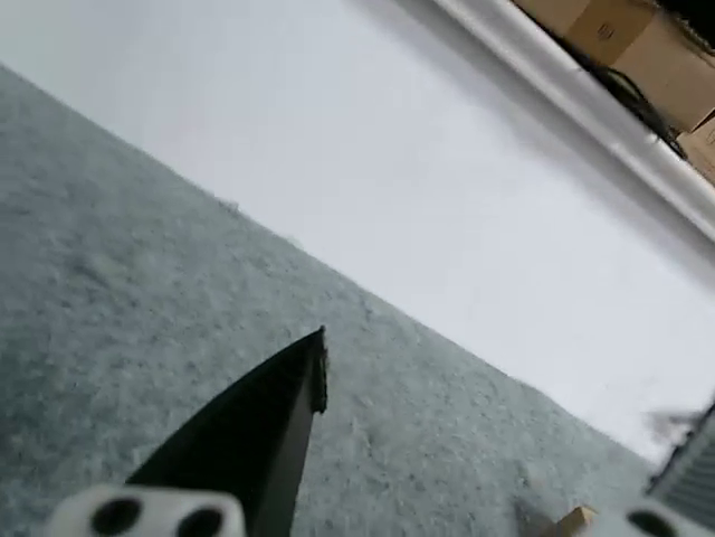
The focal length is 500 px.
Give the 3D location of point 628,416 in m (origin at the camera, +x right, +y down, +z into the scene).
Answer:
(0.314, 0.169, 0.584)

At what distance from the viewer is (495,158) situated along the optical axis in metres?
0.43

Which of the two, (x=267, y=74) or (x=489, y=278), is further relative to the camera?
(x=489, y=278)

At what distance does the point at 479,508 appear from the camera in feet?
1.12

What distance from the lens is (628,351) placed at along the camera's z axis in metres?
0.54

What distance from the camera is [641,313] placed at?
1.687 feet

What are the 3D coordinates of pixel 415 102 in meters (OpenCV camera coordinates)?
(0.047, -0.136, 0.409)

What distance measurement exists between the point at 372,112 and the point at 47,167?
0.24m

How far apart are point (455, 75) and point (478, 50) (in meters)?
0.02

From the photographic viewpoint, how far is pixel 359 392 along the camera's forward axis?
359mm

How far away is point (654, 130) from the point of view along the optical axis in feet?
1.27

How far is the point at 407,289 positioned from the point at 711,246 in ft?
0.94

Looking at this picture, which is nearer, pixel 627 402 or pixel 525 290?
pixel 525 290

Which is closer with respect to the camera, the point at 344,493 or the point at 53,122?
the point at 344,493

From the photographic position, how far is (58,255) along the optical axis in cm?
28.6

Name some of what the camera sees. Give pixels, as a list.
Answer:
- dark cable (626, 88)

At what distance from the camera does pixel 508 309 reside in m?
0.51

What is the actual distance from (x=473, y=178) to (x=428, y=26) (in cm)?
12.9
